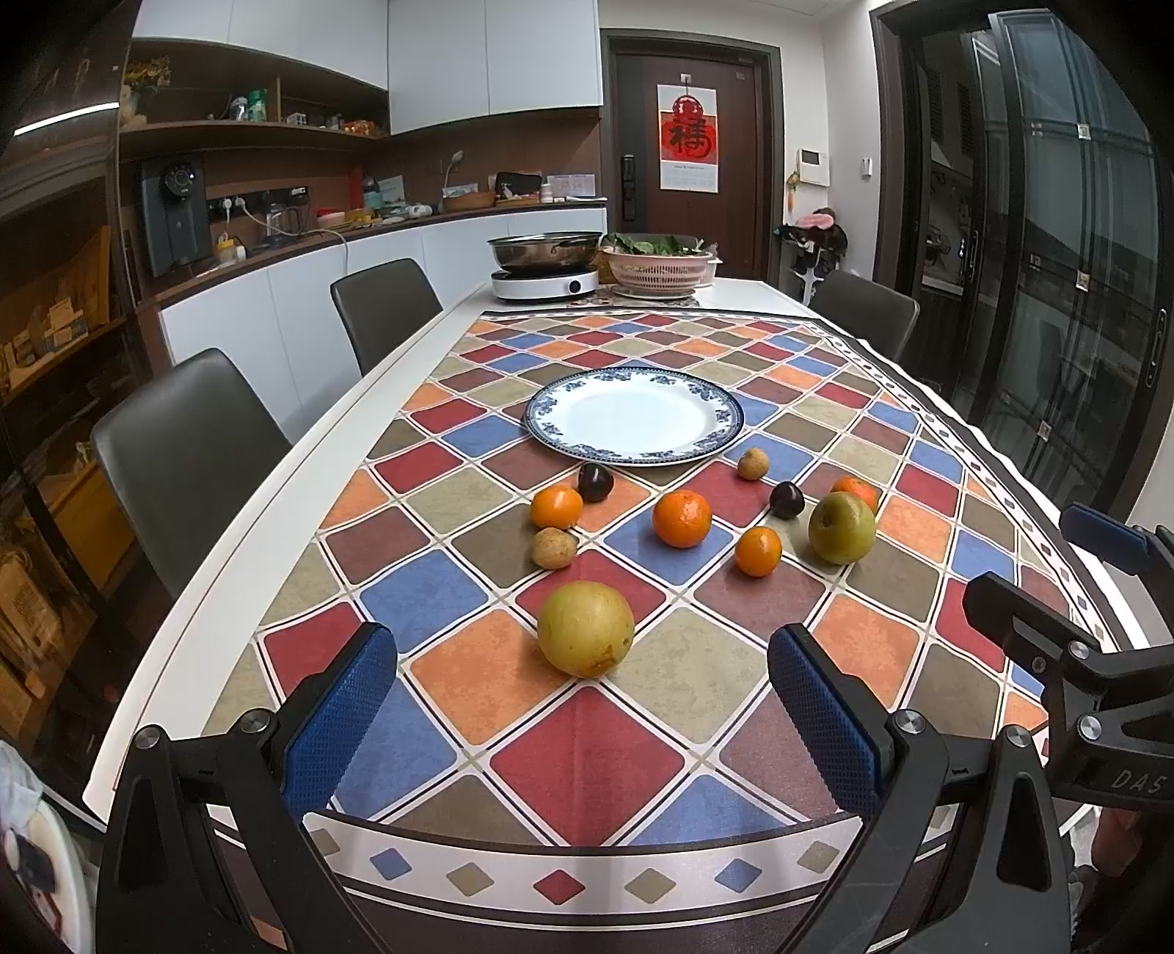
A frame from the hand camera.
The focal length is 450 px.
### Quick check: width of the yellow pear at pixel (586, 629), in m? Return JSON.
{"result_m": 0.047}

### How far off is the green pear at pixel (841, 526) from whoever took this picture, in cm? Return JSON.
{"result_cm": 25.4}

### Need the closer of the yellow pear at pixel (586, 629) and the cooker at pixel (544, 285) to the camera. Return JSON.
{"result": "yellow pear"}

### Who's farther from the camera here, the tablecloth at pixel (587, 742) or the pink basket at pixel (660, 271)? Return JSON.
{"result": "pink basket"}

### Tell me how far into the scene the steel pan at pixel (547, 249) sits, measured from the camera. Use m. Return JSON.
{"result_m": 0.840}

